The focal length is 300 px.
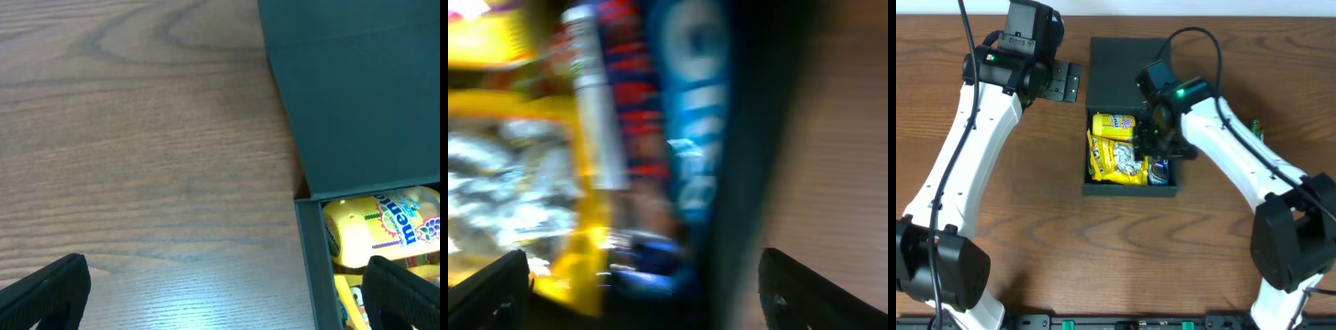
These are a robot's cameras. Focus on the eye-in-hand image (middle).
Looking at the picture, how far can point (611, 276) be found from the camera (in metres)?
0.149

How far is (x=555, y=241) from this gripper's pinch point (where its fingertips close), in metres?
0.056

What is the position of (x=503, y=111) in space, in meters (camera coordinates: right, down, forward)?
(-0.066, -0.021, 0.113)

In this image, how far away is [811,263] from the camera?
0.203 meters

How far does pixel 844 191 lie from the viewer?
18.3 centimetres

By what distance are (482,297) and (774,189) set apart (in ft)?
0.519

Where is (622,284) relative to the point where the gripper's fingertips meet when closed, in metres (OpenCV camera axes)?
(-0.014, 0.027, 0.056)

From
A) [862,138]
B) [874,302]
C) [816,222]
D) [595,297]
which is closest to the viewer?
[595,297]

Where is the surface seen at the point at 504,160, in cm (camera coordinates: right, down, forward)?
(-6.5, -0.2, 11.1)

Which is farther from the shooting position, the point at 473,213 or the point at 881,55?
the point at 881,55

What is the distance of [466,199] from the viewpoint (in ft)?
0.377

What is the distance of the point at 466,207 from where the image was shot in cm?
11.7

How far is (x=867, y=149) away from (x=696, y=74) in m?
0.119

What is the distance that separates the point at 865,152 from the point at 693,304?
0.414 ft

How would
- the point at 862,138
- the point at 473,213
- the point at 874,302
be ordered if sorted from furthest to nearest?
1. the point at 874,302
2. the point at 862,138
3. the point at 473,213

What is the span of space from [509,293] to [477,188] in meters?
0.052

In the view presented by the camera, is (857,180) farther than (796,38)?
Yes

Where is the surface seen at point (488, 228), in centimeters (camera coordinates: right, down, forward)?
(-7.8, 2.8, 12.2)

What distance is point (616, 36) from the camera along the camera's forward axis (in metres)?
0.106

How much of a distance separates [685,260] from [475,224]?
98 mm

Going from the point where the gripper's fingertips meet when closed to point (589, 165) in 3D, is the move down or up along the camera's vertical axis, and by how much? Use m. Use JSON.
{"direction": "up", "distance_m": 0.034}

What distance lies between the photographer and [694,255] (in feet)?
0.499

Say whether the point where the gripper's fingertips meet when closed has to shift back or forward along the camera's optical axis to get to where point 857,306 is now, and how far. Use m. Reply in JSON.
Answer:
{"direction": "back", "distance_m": 0.034}

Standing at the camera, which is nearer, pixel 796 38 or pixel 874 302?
pixel 796 38

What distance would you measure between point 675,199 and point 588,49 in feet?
0.234

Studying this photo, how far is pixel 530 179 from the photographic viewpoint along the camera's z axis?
11.6 cm

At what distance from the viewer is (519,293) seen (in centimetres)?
8.9
